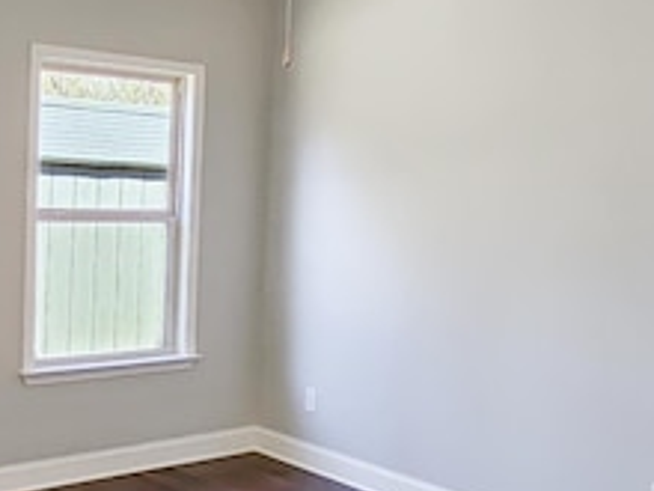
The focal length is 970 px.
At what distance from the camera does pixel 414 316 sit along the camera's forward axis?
181 inches

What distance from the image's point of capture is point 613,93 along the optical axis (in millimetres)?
3856

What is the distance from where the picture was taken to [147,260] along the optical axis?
16.4ft

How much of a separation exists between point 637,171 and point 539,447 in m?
1.19

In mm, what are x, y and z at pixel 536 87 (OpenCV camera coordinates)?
(851, -651, 4104)

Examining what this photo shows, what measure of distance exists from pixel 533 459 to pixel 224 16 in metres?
2.66

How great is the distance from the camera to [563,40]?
4.00 metres

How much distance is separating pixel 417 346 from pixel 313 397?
77 centimetres

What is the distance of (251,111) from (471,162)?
1404 millimetres

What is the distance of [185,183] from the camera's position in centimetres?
502

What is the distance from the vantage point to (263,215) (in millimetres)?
5329

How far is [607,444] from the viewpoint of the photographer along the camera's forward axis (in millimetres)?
3891

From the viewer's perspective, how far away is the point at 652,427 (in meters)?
3.76

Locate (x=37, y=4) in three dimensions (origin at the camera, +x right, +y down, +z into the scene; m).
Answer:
(-1.33, -1.10, 4.32)

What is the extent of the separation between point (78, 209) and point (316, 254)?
49.0 inches

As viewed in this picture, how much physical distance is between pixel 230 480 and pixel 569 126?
7.62 feet

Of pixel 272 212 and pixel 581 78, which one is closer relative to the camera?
pixel 581 78

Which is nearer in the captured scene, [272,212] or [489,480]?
[489,480]

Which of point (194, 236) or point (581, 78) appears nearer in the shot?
point (581, 78)

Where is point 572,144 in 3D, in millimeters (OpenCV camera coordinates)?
(966, -406, 3995)

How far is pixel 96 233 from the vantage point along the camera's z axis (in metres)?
4.76
